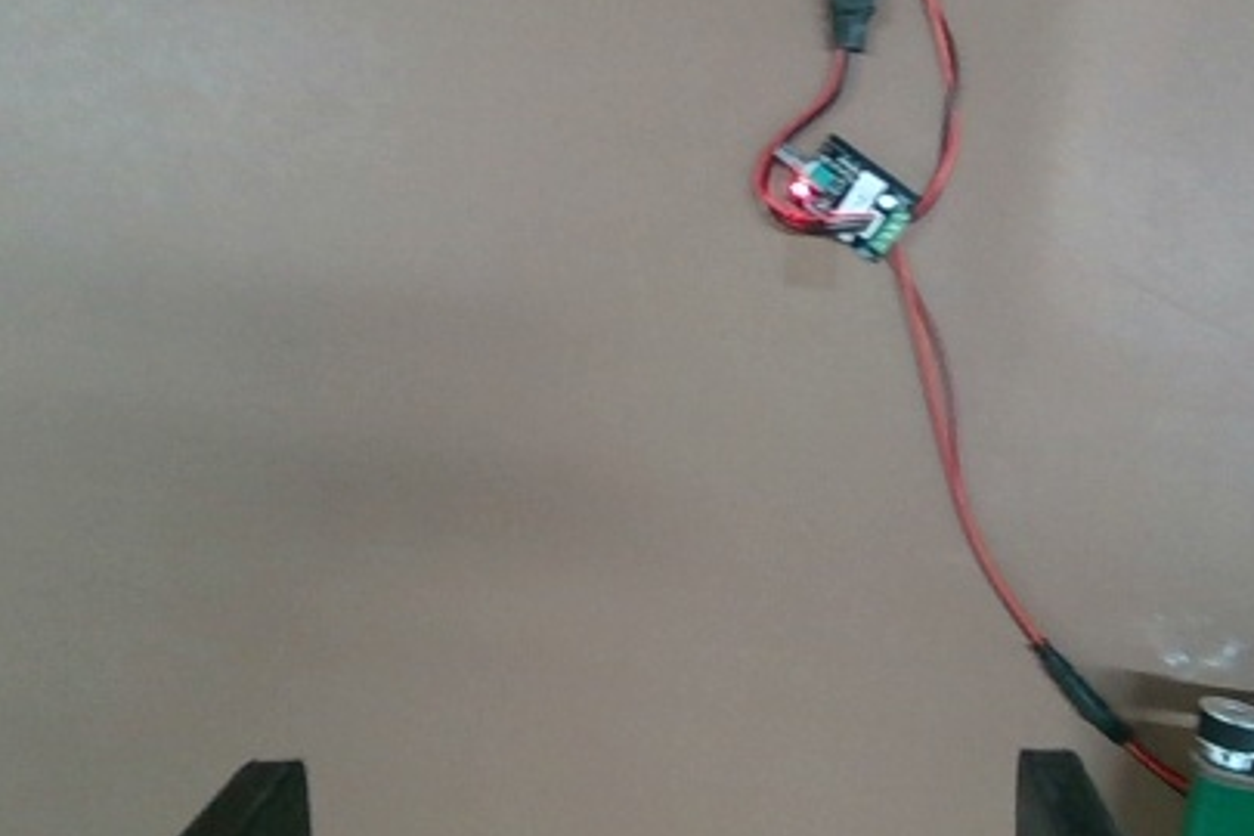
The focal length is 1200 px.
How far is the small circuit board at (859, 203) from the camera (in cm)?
52.0
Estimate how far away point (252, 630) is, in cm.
54.8
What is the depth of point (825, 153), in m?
0.524
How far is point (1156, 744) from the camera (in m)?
0.544
